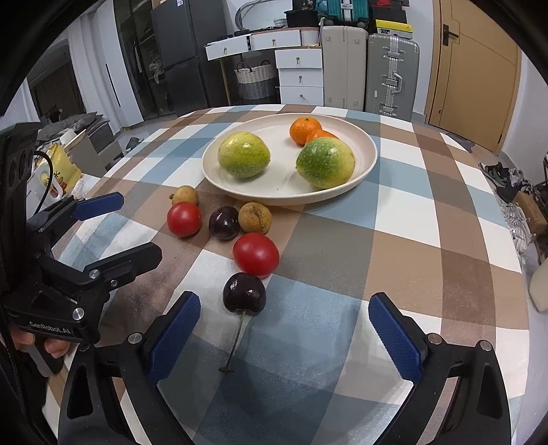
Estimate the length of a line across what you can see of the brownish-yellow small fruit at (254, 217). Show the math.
Physical span ≈ 2.6 cm
Opposite edges: (238, 216), (272, 219)
Span in pixels = √((272 - 238)² + (219 - 216)²) = 34 px
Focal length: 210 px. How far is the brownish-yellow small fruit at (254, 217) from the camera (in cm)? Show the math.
Depth = focal length × physical span / span in pixels = 210 × 2.6 / 34 = 16.1 cm
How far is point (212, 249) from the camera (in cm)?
16.8
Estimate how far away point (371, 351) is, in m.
0.108
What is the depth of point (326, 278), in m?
0.144
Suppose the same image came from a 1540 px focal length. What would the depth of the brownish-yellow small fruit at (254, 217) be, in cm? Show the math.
Depth = focal length × physical span / span in pixels = 1540 × 2.6 / 34 = 117.8 cm
